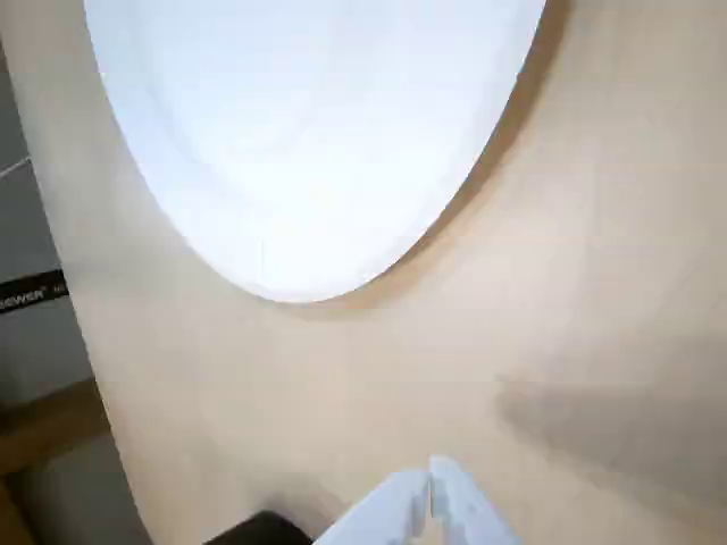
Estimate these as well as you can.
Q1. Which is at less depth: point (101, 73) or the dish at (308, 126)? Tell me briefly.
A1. The dish at (308, 126) is nearer.

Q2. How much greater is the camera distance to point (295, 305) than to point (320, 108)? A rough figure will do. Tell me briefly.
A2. Just about 0.03 m.

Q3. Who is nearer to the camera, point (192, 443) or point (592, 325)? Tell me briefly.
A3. I'd say point (592, 325).

